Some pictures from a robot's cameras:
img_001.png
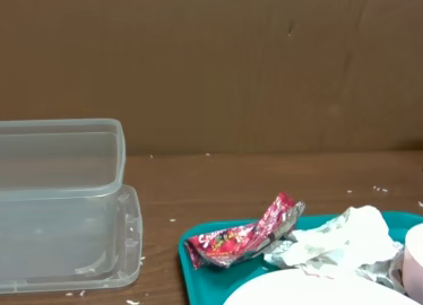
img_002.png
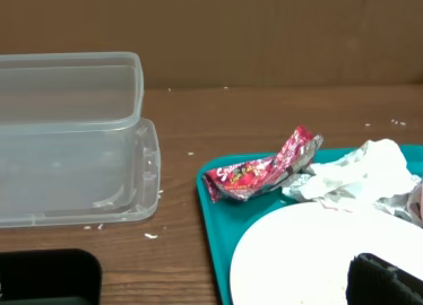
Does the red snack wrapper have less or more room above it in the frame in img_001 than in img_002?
more
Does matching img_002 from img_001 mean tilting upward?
no
